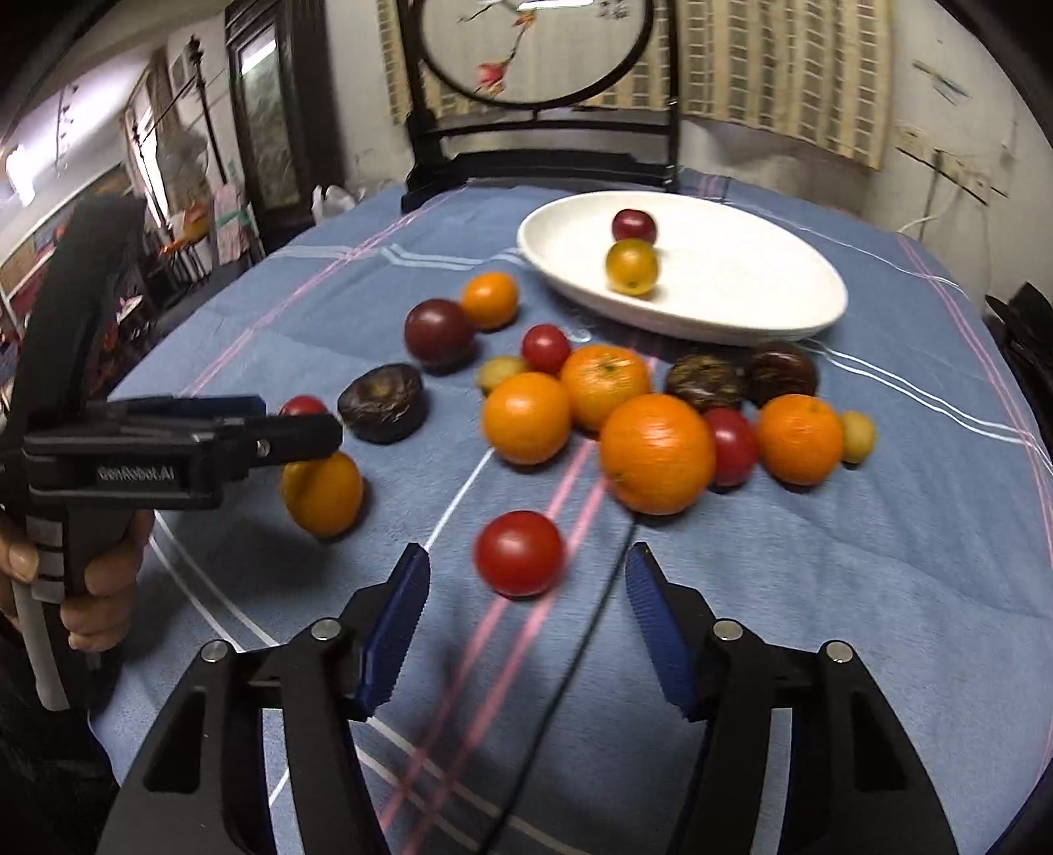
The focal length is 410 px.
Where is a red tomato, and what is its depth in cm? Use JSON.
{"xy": [517, 553], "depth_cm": 12.9}
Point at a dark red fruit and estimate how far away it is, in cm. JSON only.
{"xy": [440, 333], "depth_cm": 21.0}
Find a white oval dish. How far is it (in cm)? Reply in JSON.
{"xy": [736, 280], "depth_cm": 27.2}
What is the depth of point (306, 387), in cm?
23.4
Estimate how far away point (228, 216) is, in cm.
122.9
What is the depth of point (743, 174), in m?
0.800
